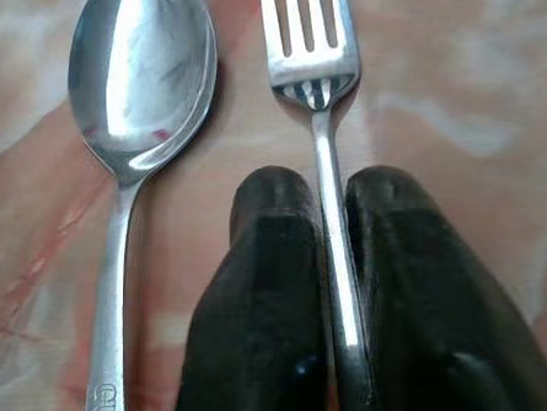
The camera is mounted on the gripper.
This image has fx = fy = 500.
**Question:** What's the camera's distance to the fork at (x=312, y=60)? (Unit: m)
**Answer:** 0.118

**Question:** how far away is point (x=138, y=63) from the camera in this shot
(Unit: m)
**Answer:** 0.110

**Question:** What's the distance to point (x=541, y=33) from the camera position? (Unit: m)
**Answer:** 0.113

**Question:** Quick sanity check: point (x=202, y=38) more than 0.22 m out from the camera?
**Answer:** no

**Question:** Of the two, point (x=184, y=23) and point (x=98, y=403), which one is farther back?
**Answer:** point (x=184, y=23)

